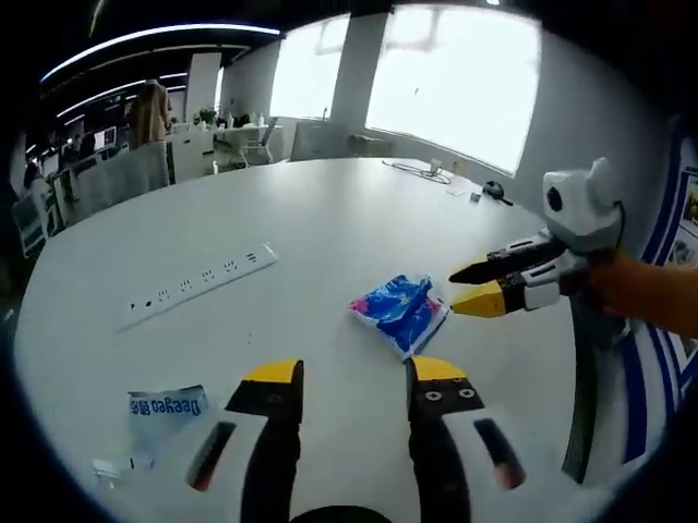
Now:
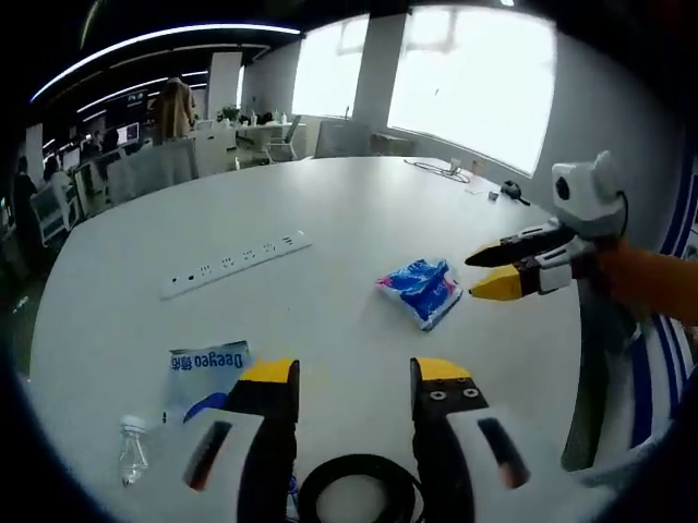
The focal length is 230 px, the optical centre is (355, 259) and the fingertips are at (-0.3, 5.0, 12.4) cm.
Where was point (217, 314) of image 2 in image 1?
[175, 348]
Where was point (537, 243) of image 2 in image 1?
[525, 258]
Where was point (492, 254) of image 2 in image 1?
[477, 270]
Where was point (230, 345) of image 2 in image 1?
[186, 390]
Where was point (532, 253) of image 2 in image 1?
[519, 268]
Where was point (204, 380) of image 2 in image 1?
[163, 427]
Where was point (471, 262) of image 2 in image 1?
[456, 279]
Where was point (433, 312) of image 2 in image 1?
[415, 340]
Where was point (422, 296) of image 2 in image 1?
[402, 323]
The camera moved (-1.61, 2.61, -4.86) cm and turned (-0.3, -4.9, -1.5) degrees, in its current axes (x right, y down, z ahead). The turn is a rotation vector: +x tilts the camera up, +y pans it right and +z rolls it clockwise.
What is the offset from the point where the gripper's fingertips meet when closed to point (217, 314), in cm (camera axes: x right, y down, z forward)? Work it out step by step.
Match in image 1: (175, 348)
Lens distortion: too large to triangulate
Depth ≈ 26.5 cm
Right of the camera ≈ -18.7 cm
Down from the camera ≈ 7.5 cm
From the fingertips = (right, down, depth) − fingertips = (-18.7, 7.5, 26.5) − (-0.3, 5.0, 12.4) = (-18.4, 2.5, 14.1) cm
Between the fingers? no
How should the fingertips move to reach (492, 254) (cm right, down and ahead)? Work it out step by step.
Match in image 1: (477, 270)
Lens distortion: too large to triangulate
Depth ≈ 21.5 cm
Right of the camera ≈ 14.7 cm
Down from the camera ≈ -0.5 cm
From the fingertips = (right, down, depth) − fingertips = (14.7, -0.5, 21.5) − (-0.3, 5.0, 12.4) = (15.0, -5.5, 9.1) cm
Between the fingers? no
